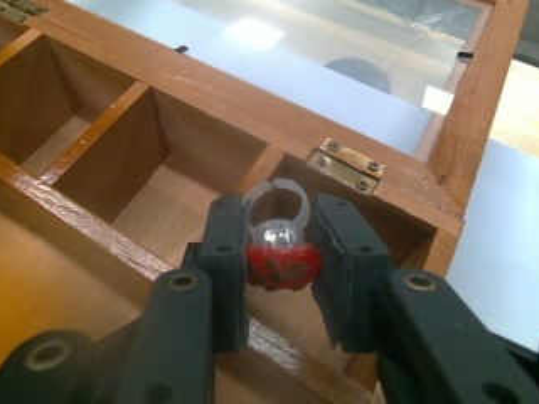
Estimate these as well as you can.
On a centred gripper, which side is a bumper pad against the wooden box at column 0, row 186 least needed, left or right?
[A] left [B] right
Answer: B
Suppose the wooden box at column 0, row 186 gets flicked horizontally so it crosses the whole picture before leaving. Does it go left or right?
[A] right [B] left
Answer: A
